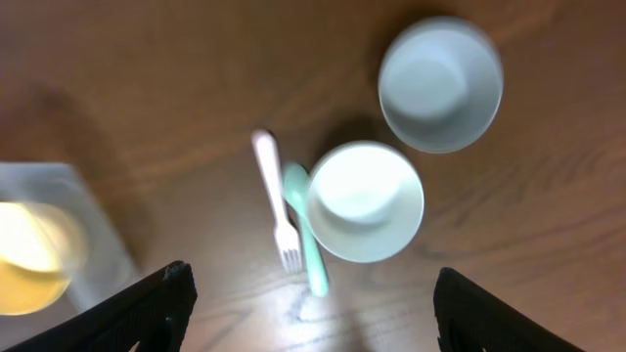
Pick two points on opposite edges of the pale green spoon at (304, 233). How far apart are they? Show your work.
Physical span ~ 15.8 cm
Endpoints: (292, 162), (316, 296)
Apparent span = sqrt((316 - 292)**2 + (296 - 162)**2) = 136 px
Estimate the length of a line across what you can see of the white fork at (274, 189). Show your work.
Physical span ~ 16.9 cm
Endpoints: (261, 130), (294, 270)
Apparent span = sqrt((294 - 261)**2 + (270 - 130)**2) = 144 px
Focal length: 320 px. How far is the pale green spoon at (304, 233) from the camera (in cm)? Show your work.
Depth = focal length * physical span / apparent span = 320 * 15.8 / 136 = 37.2 cm
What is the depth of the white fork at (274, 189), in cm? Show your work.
Depth = focal length * physical span / apparent span = 320 * 16.9 / 144 = 37.6 cm
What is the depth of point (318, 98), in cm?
35.4
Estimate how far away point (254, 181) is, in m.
0.365
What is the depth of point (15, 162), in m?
0.362
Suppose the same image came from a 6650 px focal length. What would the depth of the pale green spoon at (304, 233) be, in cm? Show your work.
Depth = focal length * physical span / apparent span = 6650 * 15.8 / 136 = 772.6 cm
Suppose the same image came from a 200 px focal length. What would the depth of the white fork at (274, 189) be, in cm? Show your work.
Depth = focal length * physical span / apparent span = 200 * 16.9 / 144 = 23.5 cm
